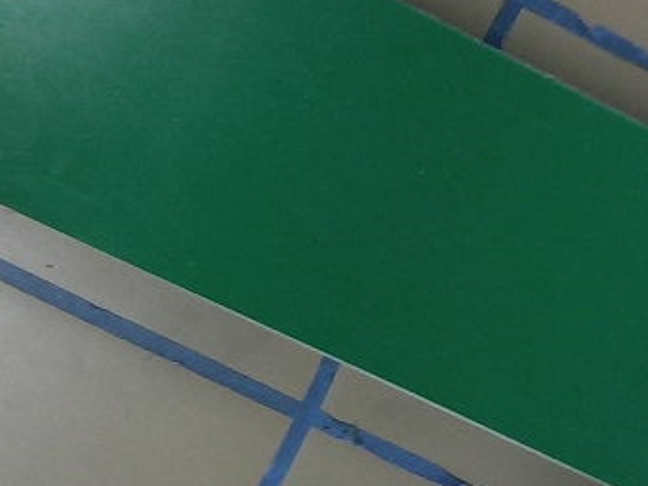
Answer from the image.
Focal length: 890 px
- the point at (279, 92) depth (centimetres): 37.4
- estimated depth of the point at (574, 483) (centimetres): 46.2
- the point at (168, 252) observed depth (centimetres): 38.1
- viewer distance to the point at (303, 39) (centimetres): 37.1
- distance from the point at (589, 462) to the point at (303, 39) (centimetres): 22.2
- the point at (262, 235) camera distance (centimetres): 38.0
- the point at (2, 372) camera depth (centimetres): 46.7
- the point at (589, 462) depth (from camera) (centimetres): 38.5
